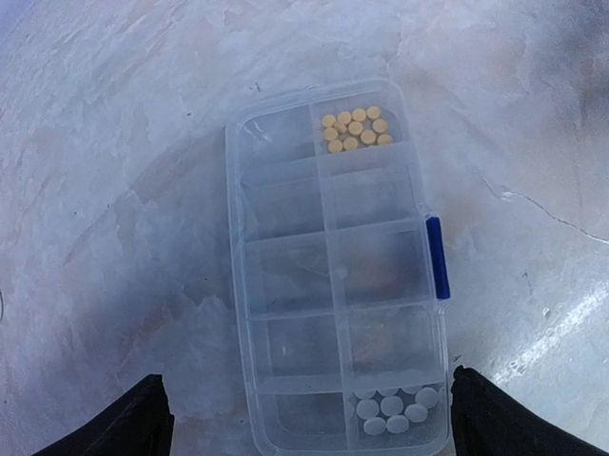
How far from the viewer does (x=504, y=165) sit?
0.362ft

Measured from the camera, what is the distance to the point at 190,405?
0.13 meters

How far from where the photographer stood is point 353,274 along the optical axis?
0.392 feet

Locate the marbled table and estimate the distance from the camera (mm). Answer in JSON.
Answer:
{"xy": [104, 181], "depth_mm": 160}

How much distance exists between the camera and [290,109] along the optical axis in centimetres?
13.6

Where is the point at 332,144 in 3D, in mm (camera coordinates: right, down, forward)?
(11, -33, 129)

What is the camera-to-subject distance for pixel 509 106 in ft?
0.37

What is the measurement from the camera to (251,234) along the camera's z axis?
13.2cm

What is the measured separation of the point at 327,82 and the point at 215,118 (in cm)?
5.3

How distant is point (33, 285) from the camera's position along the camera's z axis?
0.549ft

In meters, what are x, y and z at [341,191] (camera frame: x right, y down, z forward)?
(0.013, -0.014, 0.125)

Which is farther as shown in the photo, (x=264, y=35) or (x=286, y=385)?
(x=264, y=35)

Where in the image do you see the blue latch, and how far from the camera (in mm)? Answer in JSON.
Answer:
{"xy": [436, 256], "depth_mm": 112}

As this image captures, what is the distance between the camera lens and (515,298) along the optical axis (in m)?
0.10

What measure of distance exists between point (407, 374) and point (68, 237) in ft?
0.61

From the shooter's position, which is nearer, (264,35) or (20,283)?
(264,35)

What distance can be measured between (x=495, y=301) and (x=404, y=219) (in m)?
0.04

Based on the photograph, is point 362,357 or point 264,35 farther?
point 264,35

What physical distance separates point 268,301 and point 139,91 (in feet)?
0.45

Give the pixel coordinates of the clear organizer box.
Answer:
(284, 258)
